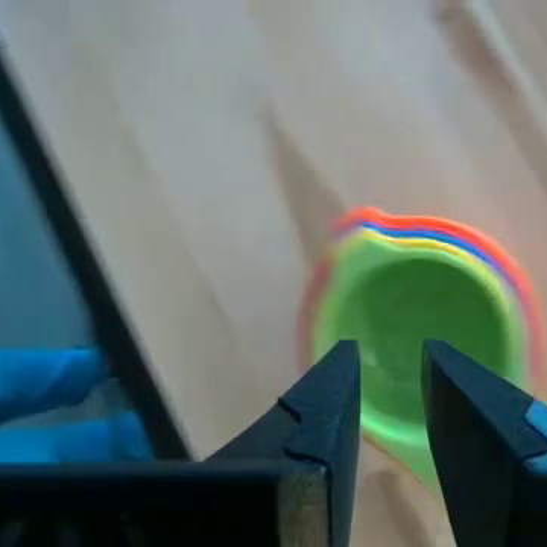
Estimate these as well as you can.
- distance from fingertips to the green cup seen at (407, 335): 66 millimetres
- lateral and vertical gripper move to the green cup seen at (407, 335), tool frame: 10 millimetres to the right / 25 millimetres down
